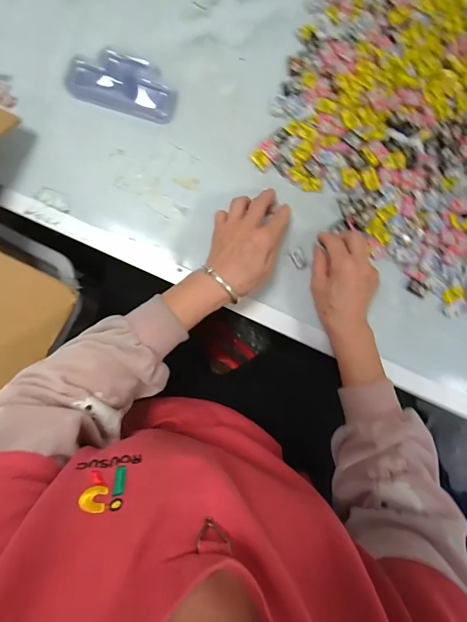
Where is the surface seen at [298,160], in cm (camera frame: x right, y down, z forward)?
(8.6, -20.0, 45.2)

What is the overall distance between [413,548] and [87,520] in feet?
0.871

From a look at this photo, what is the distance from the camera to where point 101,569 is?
192 mm

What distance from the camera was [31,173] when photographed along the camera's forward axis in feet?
1.427

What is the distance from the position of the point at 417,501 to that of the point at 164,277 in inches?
13.93

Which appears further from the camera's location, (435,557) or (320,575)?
(435,557)

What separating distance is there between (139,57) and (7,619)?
0.550 m

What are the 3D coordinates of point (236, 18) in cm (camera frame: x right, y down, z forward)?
(0.5, -41.1, 46.5)

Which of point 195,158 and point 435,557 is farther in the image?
point 195,158

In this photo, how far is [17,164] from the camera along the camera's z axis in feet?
1.416

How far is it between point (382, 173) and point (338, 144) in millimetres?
69

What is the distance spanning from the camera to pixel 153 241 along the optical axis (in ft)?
1.464

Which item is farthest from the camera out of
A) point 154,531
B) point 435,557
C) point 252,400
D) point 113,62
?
point 252,400

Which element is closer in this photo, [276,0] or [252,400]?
[276,0]

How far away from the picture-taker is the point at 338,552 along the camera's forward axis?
268 millimetres

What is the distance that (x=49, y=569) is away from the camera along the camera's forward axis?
0.181m

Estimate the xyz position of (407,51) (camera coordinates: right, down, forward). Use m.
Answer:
(0.228, -0.342, 0.446)

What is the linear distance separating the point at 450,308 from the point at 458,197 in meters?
0.141

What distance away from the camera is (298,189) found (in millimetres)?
455

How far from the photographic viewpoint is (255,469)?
320mm

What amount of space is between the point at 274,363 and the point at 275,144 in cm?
42.3

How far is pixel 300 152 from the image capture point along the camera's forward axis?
452 millimetres

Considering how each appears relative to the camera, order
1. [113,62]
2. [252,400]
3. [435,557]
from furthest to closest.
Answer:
[252,400] → [113,62] → [435,557]
